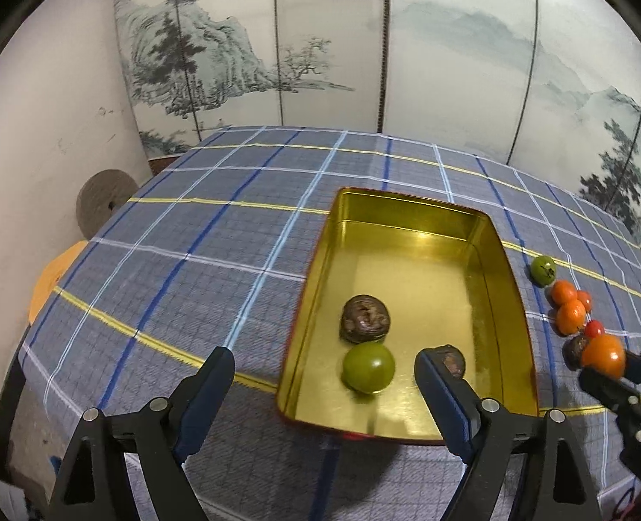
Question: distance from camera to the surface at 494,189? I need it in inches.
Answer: That's 16 inches.

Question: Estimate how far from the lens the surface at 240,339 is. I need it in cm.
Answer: Around 21 centimetres.

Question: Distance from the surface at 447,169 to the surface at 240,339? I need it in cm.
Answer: They're about 45 centimetres apart.

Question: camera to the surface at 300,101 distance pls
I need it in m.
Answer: It's about 0.95 metres away.

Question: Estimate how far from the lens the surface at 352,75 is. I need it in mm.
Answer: The surface at 352,75 sits about 753 millimetres away.

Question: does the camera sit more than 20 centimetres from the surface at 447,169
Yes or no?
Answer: yes

